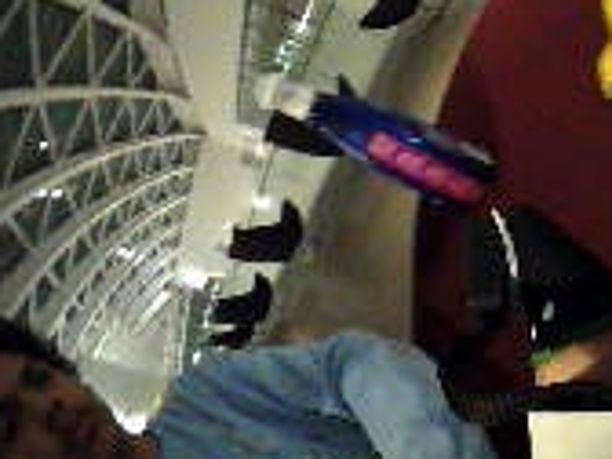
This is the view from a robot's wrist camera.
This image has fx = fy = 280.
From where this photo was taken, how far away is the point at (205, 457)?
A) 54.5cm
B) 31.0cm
B
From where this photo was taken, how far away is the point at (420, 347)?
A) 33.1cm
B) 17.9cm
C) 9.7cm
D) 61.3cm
A
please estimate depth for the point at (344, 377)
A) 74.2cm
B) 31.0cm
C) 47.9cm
B
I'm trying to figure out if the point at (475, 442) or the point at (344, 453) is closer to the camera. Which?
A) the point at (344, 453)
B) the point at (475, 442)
B
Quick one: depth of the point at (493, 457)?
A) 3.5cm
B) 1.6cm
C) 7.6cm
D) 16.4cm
D
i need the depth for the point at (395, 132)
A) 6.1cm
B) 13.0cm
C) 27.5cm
C
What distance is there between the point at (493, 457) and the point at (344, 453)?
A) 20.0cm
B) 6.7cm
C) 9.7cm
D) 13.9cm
A
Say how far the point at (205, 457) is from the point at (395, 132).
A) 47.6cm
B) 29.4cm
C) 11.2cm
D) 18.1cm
A
